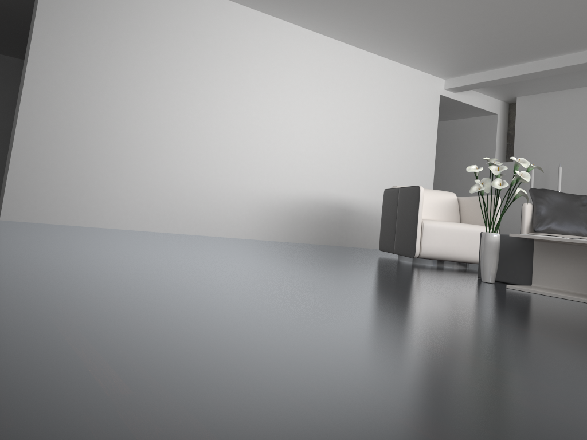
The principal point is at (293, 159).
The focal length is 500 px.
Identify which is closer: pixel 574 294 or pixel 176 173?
pixel 574 294

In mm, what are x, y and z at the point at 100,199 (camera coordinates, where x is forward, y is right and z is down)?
(4570, -1747, 359)

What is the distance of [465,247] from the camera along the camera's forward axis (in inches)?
167

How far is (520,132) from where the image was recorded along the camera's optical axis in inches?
302

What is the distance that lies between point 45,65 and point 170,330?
3.96 m

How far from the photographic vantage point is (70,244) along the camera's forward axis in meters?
2.74

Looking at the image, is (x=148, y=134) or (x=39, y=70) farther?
(x=148, y=134)

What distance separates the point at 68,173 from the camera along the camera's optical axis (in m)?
4.43

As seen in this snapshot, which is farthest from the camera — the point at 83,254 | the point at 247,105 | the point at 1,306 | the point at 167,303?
the point at 247,105

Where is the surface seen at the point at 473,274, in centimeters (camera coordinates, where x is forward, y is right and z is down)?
(380, 136, 86)

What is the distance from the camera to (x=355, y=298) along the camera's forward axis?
184 centimetres

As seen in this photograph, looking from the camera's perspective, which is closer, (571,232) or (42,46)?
(42,46)

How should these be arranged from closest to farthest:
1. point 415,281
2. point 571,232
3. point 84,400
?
point 84,400
point 415,281
point 571,232

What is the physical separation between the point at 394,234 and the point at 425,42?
8.34 ft

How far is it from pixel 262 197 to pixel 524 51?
11.5ft

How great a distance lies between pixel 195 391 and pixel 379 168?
594 cm

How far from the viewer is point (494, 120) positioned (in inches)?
318

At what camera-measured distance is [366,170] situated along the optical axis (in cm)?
641

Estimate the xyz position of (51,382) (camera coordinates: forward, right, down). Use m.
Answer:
(0.71, -0.34, 0.31)

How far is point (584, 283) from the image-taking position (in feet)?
9.35

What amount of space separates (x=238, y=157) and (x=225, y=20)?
147cm

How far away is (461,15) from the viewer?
5.16m

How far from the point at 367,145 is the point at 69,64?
3586mm
